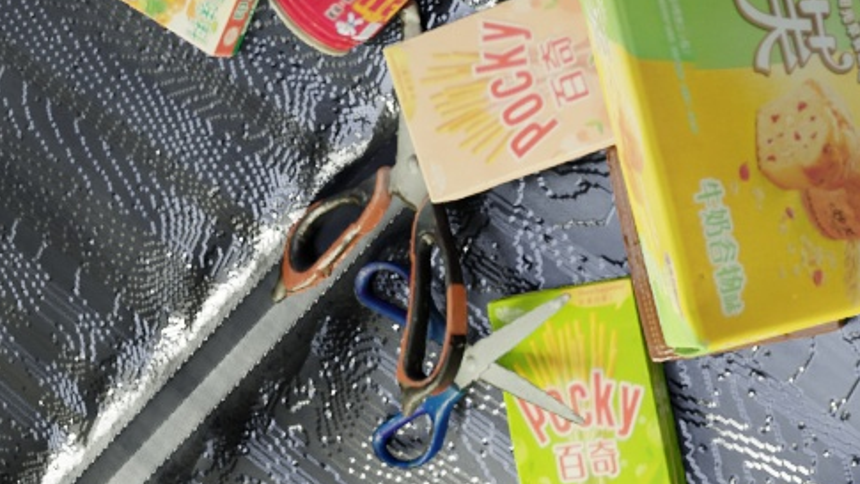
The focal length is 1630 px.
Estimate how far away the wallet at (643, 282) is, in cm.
81.0
